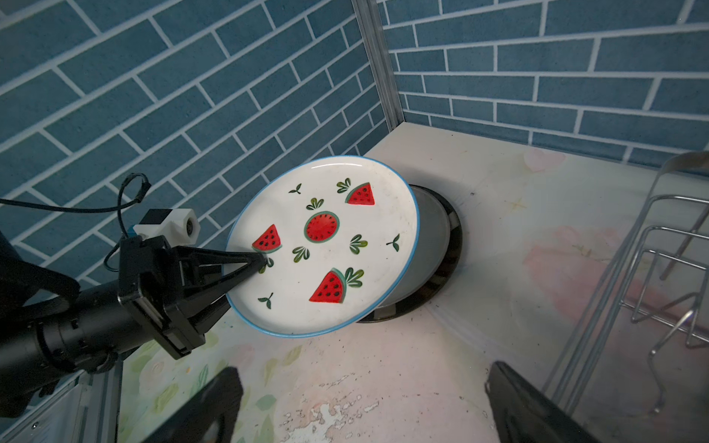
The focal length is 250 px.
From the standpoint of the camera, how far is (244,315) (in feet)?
0.692

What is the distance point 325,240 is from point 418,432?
0.188 metres

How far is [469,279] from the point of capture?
0.988 ft

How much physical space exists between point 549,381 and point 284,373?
28.2 cm

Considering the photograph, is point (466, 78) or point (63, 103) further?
point (466, 78)

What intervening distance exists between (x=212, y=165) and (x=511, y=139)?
54.0cm

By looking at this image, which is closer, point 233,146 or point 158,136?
point 158,136

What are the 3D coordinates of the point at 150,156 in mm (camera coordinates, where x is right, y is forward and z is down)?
(-318, 408, -94)

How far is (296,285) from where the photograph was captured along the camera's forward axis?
22.7 centimetres

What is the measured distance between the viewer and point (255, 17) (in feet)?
1.404

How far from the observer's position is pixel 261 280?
23.8 cm

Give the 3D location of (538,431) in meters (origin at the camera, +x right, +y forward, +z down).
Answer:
(0.048, 0.063, 0.052)

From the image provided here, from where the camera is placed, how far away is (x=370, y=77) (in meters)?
0.589

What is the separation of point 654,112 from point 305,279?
0.440 metres

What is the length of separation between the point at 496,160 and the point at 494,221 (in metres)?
0.127

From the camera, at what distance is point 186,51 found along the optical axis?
39.2 centimetres

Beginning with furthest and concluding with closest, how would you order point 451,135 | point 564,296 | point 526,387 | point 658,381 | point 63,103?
point 451,135
point 63,103
point 564,296
point 658,381
point 526,387

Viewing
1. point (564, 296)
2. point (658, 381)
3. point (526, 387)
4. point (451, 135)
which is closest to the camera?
point (526, 387)

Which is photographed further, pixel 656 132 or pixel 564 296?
pixel 656 132

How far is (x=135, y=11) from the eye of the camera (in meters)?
0.351

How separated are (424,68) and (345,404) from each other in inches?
21.64

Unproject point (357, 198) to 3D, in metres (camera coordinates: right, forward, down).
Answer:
(0.004, 0.269, -0.022)

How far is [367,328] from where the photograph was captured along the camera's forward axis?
0.310 metres
